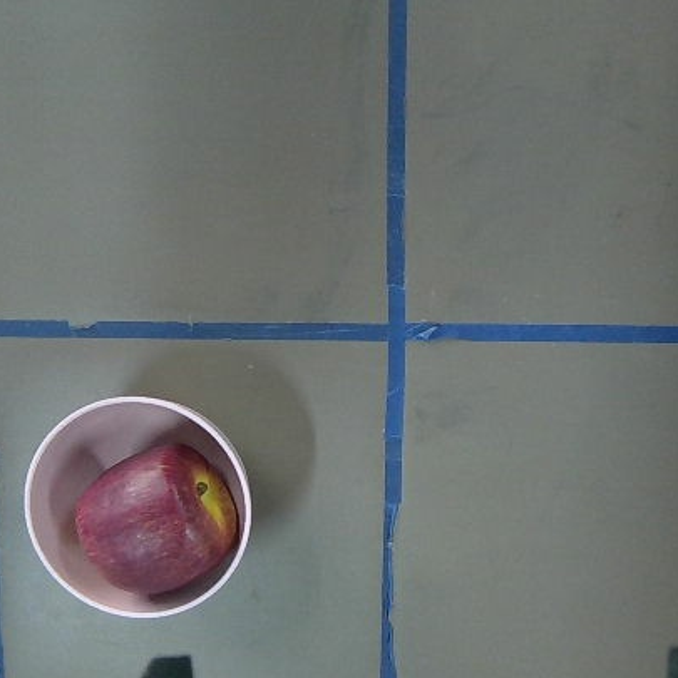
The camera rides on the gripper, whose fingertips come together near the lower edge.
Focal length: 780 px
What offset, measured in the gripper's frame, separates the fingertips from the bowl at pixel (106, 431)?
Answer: 6.5 in to the left, 0.2 in up and 11.1 in forward in the gripper frame.
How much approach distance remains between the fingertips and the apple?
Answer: It's 8.9 in.
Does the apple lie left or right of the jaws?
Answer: Looks like left.
